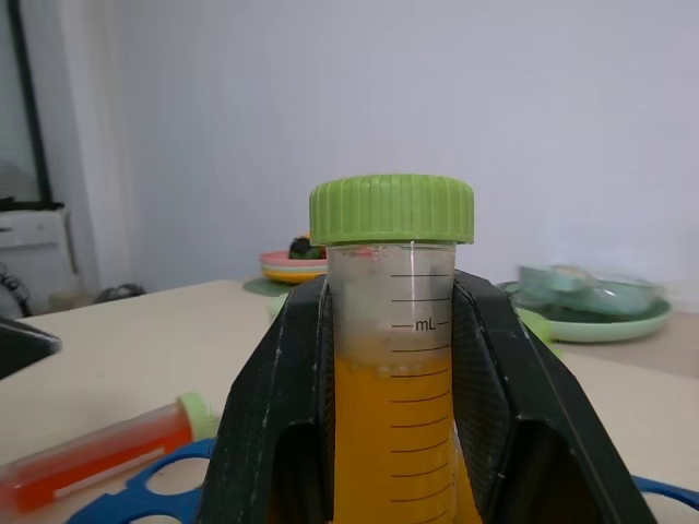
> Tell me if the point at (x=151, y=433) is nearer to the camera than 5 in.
No.
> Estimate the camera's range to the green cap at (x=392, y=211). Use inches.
Maybe 3 in.
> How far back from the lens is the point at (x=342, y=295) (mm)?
The camera is 88 mm from the point at (x=342, y=295).
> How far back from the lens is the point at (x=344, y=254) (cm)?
The camera is 9 cm from the point at (x=344, y=254).
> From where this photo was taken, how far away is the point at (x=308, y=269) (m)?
Approximately 0.71 m.
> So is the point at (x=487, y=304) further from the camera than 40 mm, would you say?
Yes.
